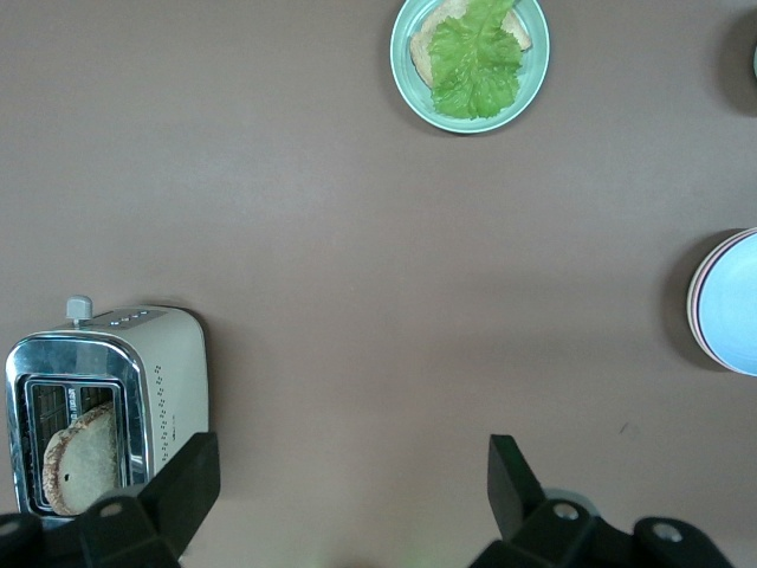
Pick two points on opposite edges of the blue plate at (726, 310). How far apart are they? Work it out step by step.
True span ≈ 15.5 cm
Opposite edges: (727, 251), (727, 366)
Apparent span = 366 - 251 = 115 px
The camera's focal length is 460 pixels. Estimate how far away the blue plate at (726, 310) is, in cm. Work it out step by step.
Depth = focal length × true span / apparent span = 460 × 15.5 / 115 = 62.0 cm
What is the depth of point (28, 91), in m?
0.608
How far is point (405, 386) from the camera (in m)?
0.655
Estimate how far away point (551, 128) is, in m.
0.602
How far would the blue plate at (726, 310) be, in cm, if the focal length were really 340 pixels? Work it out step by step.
Depth = focal length × true span / apparent span = 340 × 15.5 / 115 = 45.8 cm
